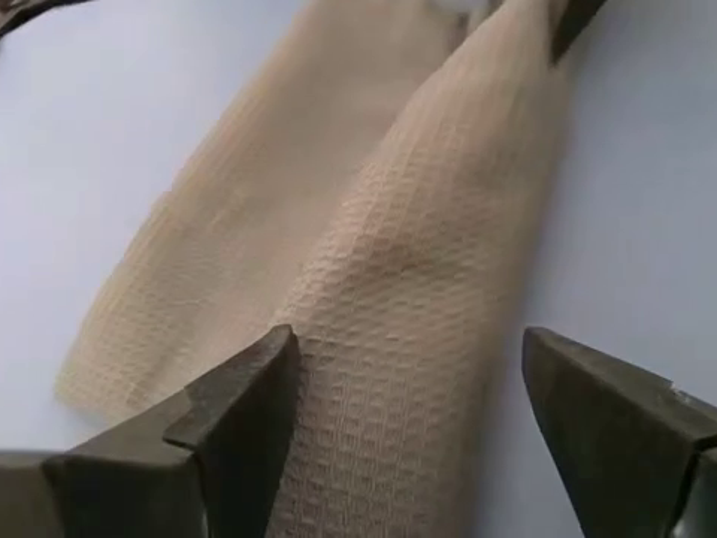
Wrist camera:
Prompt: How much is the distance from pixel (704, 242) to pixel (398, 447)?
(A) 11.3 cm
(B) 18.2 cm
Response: A

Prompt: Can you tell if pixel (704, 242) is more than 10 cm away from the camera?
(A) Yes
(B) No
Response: A

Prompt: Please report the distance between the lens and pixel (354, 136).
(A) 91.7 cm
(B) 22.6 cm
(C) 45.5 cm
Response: B

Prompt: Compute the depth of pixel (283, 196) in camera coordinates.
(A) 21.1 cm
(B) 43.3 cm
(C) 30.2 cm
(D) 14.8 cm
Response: A

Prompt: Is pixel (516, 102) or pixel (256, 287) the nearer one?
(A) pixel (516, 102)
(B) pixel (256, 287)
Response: A

